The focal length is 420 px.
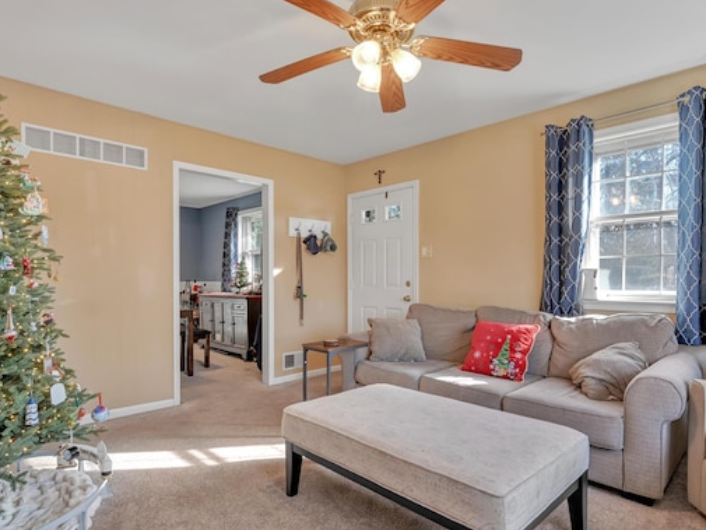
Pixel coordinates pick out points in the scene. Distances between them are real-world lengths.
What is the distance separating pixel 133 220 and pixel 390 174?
2.69m

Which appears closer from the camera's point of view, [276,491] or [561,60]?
[276,491]

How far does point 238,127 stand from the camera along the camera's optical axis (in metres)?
3.85

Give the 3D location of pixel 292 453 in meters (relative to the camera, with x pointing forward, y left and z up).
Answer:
(2.11, 0.32, -0.99)

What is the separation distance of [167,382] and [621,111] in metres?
4.22

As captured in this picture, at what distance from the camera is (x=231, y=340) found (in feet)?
19.8

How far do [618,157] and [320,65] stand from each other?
2.51 metres

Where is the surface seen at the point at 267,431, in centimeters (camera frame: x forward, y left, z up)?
(302, 65, -125)

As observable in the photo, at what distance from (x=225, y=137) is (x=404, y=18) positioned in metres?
2.66

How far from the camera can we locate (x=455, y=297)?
13.6 ft

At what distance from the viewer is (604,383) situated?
247 centimetres

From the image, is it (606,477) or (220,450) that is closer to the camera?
(606,477)

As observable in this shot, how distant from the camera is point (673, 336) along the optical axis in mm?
2725

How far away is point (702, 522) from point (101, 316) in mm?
3904

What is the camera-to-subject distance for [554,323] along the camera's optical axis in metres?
3.14

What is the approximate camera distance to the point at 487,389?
271 cm

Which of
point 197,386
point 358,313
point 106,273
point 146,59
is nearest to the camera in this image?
point 146,59

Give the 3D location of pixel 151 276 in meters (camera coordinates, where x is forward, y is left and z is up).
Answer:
(3.51, 1.76, -0.10)

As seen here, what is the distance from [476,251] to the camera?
400 cm

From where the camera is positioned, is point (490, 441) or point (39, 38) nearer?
point (490, 441)

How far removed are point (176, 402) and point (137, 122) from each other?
8.03 ft

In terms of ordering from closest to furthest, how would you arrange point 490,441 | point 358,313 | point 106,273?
point 490,441, point 106,273, point 358,313

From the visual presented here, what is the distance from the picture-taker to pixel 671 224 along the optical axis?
10.1 feet
